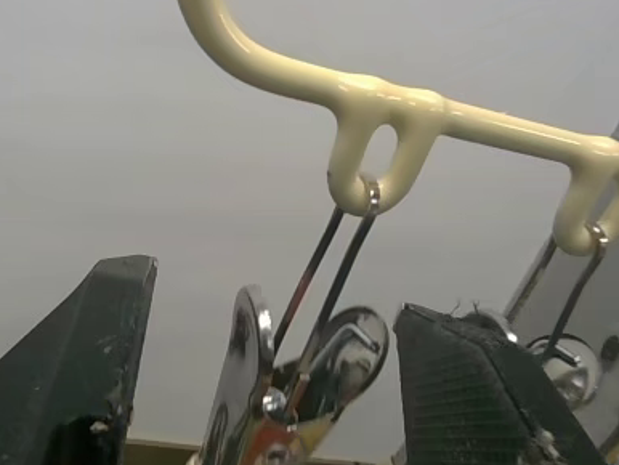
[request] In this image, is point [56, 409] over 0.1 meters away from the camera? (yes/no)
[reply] no
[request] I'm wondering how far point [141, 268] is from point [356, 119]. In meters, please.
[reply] 0.074 meters
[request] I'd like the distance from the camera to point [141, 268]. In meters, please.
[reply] 0.092 meters
